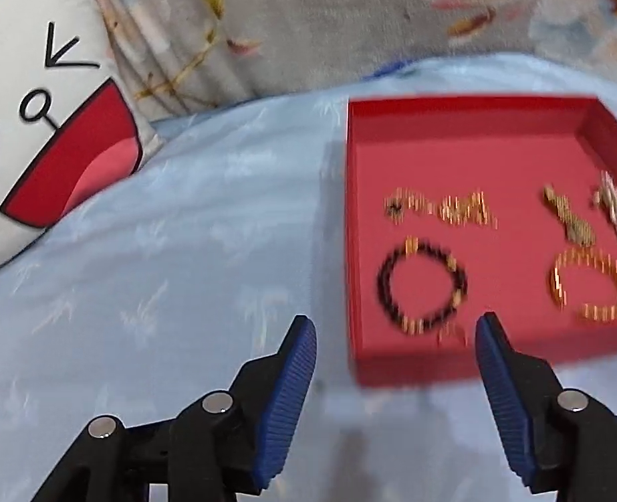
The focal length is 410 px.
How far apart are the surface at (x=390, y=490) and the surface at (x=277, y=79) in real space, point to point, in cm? 43.8 cm
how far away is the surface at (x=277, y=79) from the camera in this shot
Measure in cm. 46.2 cm
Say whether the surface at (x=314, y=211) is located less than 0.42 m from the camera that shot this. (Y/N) Y
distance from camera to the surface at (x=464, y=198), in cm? 30.5 cm
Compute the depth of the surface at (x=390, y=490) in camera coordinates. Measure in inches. 6.7 in
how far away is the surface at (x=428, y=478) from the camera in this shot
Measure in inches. 6.7 in
